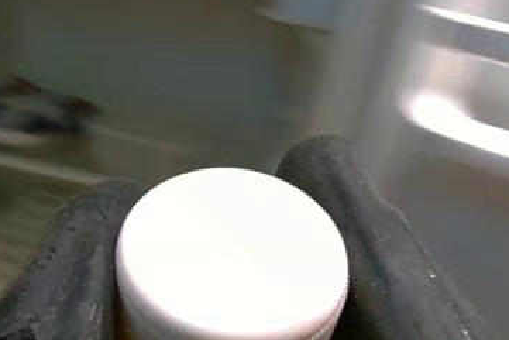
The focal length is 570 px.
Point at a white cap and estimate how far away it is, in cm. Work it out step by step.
Location: (234, 264)
Opposite edges: (120, 293), (346, 293)
Size in pixels = 346 − 120 = 226 px
Actual size ≈ 2.6 cm
Distance = focal length × actual size / size in pixels = 570 × 2.6 / 226 = 6.6 cm
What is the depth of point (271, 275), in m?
0.066
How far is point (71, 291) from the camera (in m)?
0.065
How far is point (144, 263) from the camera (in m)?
0.068
